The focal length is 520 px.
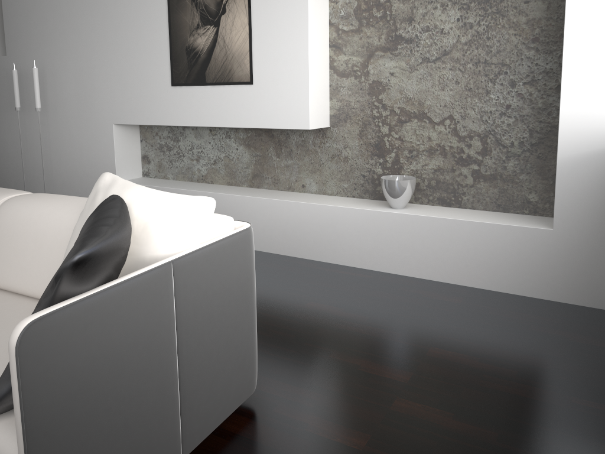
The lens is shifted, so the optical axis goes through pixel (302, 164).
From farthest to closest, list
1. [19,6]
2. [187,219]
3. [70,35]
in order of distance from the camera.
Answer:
1. [19,6]
2. [70,35]
3. [187,219]

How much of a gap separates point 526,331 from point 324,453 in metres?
1.26

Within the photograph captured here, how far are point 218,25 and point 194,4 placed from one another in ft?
0.88

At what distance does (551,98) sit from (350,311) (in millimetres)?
1614

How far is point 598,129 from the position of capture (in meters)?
2.55

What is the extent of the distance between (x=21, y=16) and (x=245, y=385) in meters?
4.29

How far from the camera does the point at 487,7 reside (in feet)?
9.84

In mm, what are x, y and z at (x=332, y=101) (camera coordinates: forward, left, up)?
(3568, -205, 433)

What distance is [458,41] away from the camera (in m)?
3.10

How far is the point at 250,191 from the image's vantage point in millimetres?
3848

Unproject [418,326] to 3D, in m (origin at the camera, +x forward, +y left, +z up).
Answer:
(2.49, -0.55, -0.77)

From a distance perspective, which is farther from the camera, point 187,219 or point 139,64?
point 139,64

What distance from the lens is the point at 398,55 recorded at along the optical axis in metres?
3.30

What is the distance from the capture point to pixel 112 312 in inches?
49.1

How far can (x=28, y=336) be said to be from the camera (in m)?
1.06

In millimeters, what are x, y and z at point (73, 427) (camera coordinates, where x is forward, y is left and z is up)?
(1161, 511, -587)

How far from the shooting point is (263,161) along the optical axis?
3.92m

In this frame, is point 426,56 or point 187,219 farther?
point 426,56

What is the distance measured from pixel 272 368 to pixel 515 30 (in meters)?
2.23

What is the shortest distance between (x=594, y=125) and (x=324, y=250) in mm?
1731

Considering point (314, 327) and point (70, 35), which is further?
point (70, 35)

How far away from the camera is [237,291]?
1.71 metres

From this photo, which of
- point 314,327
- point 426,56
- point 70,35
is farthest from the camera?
point 70,35
